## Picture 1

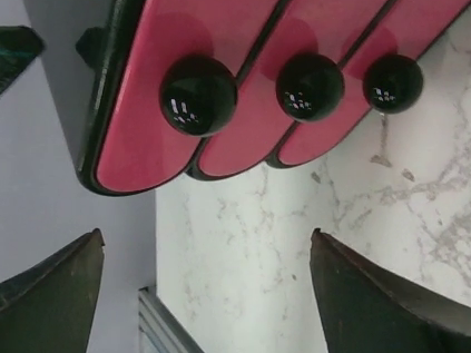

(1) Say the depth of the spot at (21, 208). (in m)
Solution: approximately 0.563 m
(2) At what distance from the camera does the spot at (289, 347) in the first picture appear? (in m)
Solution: approximately 0.396 m
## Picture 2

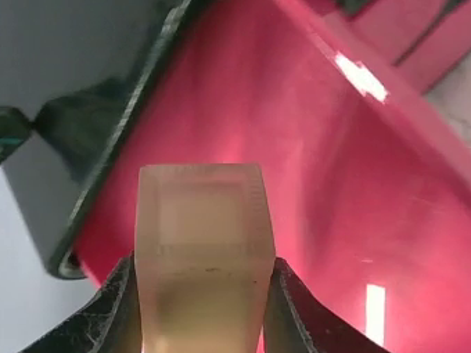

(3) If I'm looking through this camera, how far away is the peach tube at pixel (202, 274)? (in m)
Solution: approximately 0.118 m
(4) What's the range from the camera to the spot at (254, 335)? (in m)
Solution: approximately 0.139 m
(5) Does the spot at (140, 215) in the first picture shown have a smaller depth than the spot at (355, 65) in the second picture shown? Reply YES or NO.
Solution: NO
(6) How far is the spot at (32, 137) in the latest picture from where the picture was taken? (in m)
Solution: approximately 0.217 m
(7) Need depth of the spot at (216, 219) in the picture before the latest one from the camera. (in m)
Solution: approximately 0.472 m
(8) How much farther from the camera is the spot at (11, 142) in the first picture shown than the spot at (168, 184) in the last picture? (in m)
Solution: 0.402 m
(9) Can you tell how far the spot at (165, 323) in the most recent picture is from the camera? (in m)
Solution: approximately 0.131 m
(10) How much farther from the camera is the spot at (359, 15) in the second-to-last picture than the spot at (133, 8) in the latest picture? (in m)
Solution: 0.039 m
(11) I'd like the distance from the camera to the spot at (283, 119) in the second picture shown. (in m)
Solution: approximately 0.184 m
